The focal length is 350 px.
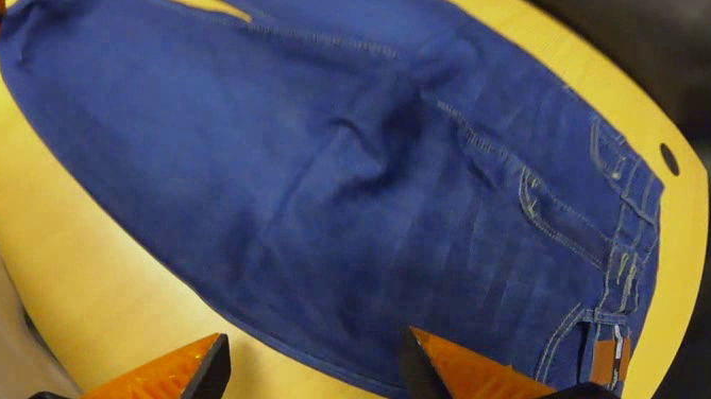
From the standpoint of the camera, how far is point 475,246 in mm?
214

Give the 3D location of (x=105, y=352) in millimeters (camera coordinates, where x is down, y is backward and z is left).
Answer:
(111, -147, 150)

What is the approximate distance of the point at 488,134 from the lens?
0.844ft

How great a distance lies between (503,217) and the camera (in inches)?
8.94

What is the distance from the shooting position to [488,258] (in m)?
0.212

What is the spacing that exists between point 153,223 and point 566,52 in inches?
20.91

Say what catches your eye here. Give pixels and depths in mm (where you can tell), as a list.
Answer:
- jeans (314, 155): 217 mm
- waist (616, 272)

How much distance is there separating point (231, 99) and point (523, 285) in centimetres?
25.7

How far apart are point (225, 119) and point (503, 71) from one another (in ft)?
0.895

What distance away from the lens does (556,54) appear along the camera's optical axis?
0.358m

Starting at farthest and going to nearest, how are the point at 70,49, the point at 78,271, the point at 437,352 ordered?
the point at 70,49, the point at 78,271, the point at 437,352

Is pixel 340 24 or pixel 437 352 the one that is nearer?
pixel 437 352

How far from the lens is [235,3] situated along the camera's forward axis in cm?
28.2

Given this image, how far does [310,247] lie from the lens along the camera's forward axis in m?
0.194

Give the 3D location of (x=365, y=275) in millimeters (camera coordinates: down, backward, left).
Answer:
(50, -194, -6)

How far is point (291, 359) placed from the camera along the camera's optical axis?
0.567 feet

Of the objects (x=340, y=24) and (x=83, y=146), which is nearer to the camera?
(x=83, y=146)

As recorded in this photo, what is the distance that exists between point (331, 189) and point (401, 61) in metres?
0.160
